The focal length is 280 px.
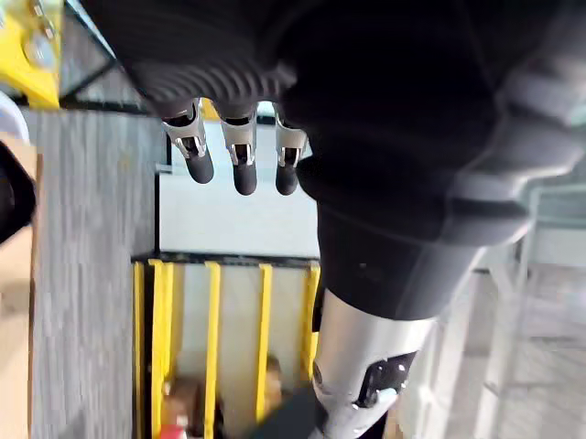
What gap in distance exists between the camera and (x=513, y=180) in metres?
0.07

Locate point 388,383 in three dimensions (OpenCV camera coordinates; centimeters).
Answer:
(4.6, 8.0, 14.4)

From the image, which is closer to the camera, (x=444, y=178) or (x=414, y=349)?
(x=444, y=178)

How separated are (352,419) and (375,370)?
48mm

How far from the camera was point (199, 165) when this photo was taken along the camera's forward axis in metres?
0.16

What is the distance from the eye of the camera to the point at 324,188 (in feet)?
0.27

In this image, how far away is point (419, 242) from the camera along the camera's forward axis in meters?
0.08

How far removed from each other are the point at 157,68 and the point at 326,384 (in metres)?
0.17

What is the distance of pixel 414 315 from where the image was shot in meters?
0.12

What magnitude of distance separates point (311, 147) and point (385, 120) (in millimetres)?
25

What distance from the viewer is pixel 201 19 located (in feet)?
0.20

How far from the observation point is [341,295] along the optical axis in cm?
12.3

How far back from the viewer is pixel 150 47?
0.07 metres

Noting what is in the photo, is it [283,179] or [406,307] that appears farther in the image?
[283,179]

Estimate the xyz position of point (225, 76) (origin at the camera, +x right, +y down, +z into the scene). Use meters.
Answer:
(-0.020, -0.041, 0.075)

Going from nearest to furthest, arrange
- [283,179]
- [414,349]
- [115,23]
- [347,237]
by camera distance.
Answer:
1. [115,23]
2. [347,237]
3. [414,349]
4. [283,179]

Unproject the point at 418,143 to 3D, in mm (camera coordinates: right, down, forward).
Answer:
(28, -20, 64)

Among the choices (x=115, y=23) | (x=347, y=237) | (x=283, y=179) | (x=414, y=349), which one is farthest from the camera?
(x=283, y=179)

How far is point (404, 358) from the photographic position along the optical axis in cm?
13.5

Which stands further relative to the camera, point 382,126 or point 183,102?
point 183,102

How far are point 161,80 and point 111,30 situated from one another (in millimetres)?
16

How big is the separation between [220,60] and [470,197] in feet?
0.24
